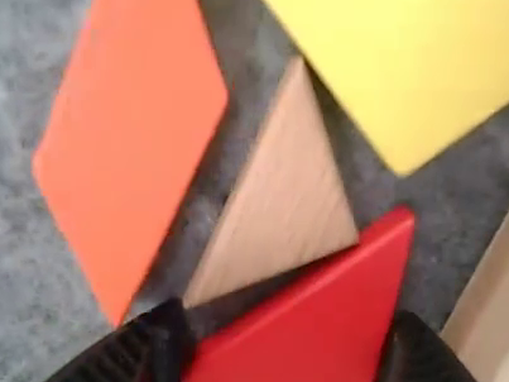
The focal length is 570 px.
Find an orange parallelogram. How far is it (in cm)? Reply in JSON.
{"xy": [130, 175], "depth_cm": 10.1}
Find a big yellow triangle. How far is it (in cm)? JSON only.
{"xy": [414, 17], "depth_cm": 9.0}
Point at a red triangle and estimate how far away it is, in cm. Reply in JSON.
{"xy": [294, 371], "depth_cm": 11.7}
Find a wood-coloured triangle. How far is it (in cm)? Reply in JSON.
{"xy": [282, 199], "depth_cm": 10.3}
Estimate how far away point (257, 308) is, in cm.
11.9
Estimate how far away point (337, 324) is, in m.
0.11
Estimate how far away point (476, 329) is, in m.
0.11
